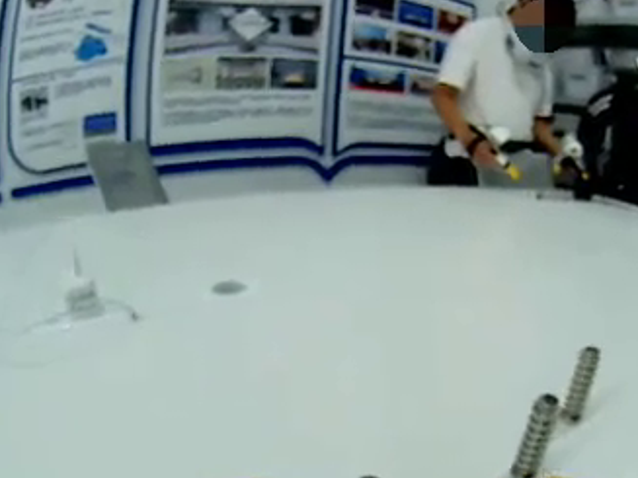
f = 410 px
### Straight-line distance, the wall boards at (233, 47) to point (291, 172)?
0.76 meters

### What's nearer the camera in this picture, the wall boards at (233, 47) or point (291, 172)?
the wall boards at (233, 47)

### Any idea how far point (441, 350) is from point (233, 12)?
2.08 meters

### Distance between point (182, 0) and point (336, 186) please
1.37 meters

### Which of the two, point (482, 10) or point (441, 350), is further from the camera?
point (482, 10)

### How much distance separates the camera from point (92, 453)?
0.21 meters

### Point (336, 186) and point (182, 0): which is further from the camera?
point (336, 186)

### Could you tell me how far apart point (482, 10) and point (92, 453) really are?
3.07 meters

